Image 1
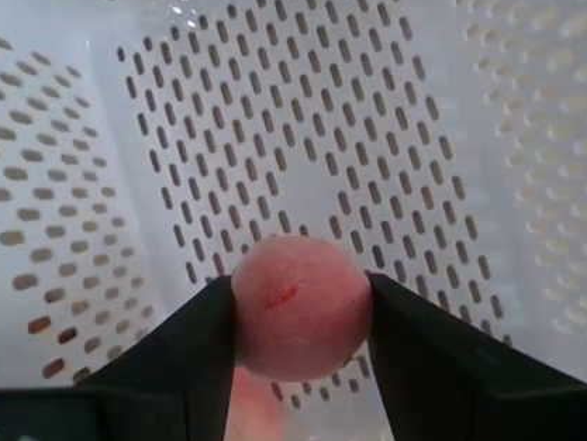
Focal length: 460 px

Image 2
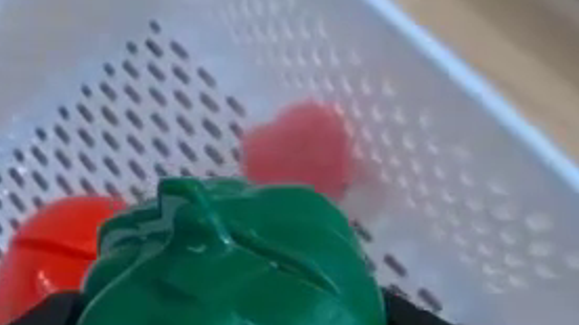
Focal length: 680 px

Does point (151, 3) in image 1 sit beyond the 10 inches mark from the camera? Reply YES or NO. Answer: NO
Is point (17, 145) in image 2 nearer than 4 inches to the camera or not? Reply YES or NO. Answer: NO
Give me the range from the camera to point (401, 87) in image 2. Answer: Along the camera's viewing axis, point (401, 87) in image 2 is 6.4 inches out.
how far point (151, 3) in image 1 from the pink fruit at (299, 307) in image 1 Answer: The direct distance between point (151, 3) in image 1 and the pink fruit at (299, 307) in image 1 works out to 5.0 inches.
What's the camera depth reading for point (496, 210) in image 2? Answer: Looking through the camera, point (496, 210) in image 2 is about 6.6 inches away.
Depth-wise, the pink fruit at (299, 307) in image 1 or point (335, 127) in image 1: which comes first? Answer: From the camera's viewpoint, the closer of the pink fruit at (299, 307) in image 1 and point (335, 127) in image 1 is the pink fruit at (299, 307) in image 1.
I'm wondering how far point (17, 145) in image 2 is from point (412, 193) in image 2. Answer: The vector from point (412, 193) in image 2 to point (17, 145) in image 2 has a length of 5.2 inches.
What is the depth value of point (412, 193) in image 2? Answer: Point (412, 193) in image 2 sits 8.0 inches from the camera.
